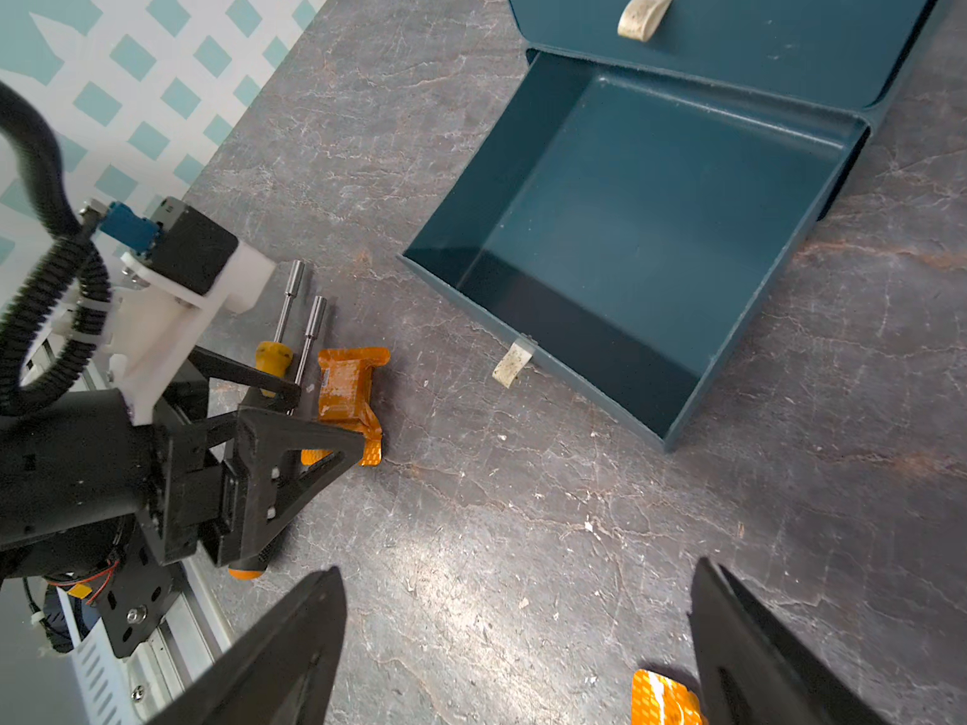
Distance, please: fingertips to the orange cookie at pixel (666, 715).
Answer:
About 15.7 centimetres
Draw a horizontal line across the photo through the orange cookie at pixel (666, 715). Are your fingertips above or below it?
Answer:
Above
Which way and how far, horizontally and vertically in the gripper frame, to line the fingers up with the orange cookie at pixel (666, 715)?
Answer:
7.1 centimetres to the right, 13.3 centimetres down
